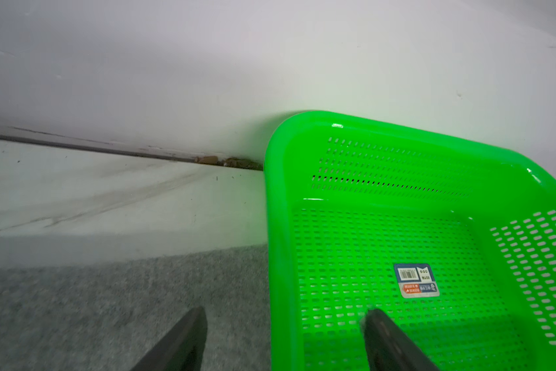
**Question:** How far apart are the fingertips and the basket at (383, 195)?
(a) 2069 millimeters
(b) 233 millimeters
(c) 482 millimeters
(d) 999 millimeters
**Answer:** (b)

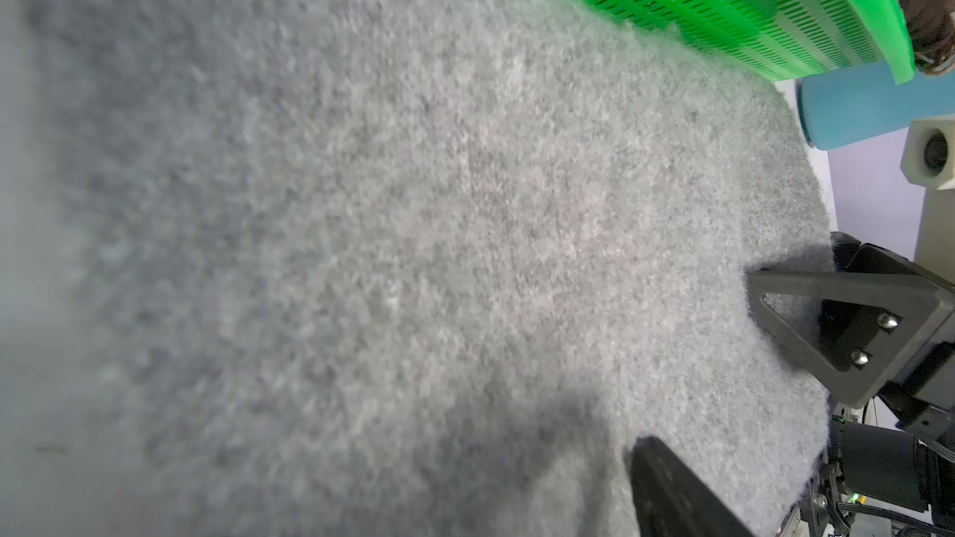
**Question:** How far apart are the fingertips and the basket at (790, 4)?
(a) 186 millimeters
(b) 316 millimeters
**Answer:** (a)

